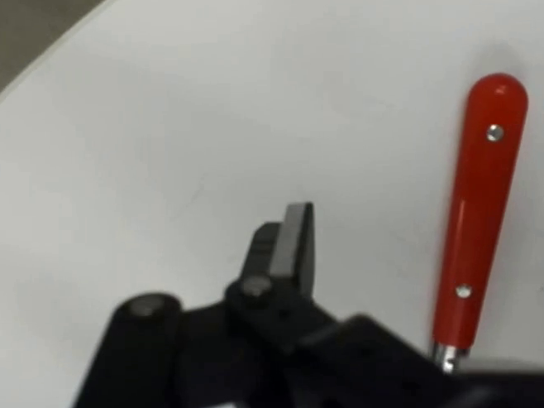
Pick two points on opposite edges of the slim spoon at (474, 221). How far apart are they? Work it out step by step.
Real size ≈ 1.6 cm
Edge pixels: (448, 216), (501, 226)
Size in pixels = √((501 − 448)² + (226 − 216)²) = 54 px
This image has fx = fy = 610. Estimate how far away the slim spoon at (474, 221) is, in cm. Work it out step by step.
Depth = focal length × real size ÷ size in pixels = 610 × 1.6 ÷ 54 = 18.1 cm
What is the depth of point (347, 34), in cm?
18.7
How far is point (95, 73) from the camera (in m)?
0.20
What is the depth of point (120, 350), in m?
0.10
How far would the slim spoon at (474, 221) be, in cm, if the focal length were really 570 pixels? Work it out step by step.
Depth = focal length × real size ÷ size in pixels = 570 × 1.6 ÷ 54 = 16.9 cm
